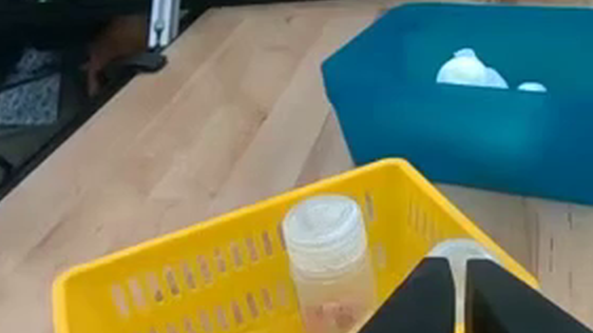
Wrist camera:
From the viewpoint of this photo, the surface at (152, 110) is 0.557m away.
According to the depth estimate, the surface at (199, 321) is 0.305m from the camera.
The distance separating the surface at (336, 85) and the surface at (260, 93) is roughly 0.169m.
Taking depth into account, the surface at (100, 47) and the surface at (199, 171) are 0.371m apart.
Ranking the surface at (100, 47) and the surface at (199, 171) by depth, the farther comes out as the surface at (100, 47).
